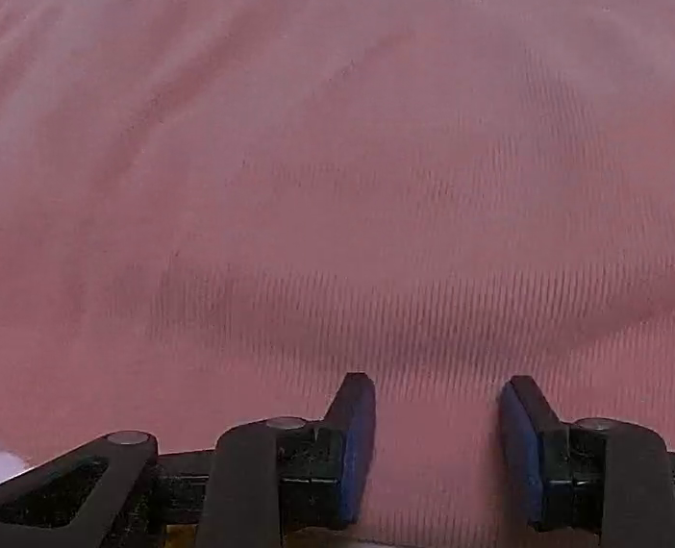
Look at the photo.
Say the depth of pixel x=47, y=354.
Around 7.1 inches.
Now find how far pixel x=635, y=510 is from pixel x=382, y=281.
About 4.1 inches apart.
how about pixel x=495, y=315, is it farther than 3 inches from the camera
Return a boolean.
True
Given pixel x=382, y=281 and pixel x=635, y=510, return the one farther from the camera.
Probably pixel x=382, y=281.
distance from camera to pixel x=615, y=543?
It's roughly 2.6 inches from the lens.
Depth comparison between pixel x=506, y=331 and pixel x=4, y=19: which is farther?
That would be pixel x=4, y=19.
